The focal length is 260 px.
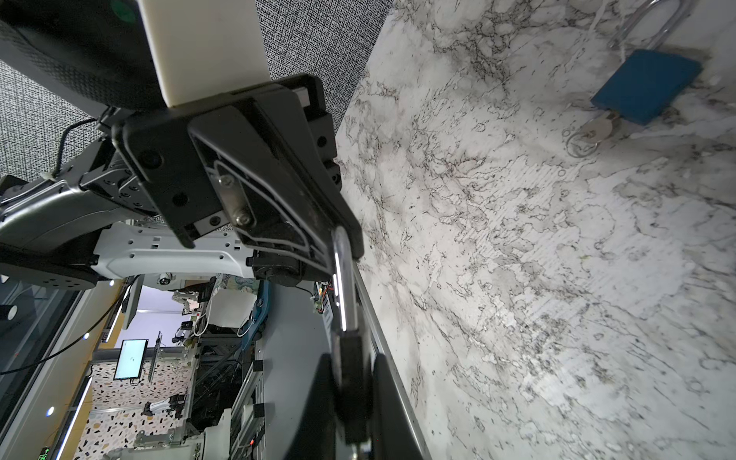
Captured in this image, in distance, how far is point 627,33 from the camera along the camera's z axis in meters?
0.189

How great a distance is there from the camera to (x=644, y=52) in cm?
17.1

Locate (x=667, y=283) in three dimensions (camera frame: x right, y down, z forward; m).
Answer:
(0.172, 0.029, 0.157)

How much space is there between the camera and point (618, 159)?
0.183 meters

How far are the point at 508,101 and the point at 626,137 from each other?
10.4cm

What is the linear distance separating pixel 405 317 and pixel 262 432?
1.975 ft

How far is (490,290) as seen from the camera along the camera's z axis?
240mm

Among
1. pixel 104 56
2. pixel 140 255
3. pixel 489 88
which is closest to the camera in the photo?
pixel 104 56

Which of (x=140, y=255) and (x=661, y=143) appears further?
(x=140, y=255)

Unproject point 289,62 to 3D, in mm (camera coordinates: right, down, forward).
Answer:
(-171, -343, 552)

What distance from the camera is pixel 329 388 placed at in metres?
0.076

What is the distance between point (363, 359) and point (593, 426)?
190 mm

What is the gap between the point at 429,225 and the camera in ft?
1.031

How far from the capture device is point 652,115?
0.546ft

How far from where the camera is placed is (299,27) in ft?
1.713

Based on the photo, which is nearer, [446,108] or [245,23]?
[245,23]

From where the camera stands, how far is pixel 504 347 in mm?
223

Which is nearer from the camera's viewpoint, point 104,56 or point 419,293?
point 104,56

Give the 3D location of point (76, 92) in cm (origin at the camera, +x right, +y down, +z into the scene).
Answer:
(-16.9, -7.5, 14.3)

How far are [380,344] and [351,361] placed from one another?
0.296 meters

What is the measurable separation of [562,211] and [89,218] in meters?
0.427

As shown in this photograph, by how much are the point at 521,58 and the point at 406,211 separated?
0.631 feet

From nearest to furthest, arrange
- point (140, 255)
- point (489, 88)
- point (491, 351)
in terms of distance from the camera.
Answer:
point (491, 351)
point (489, 88)
point (140, 255)
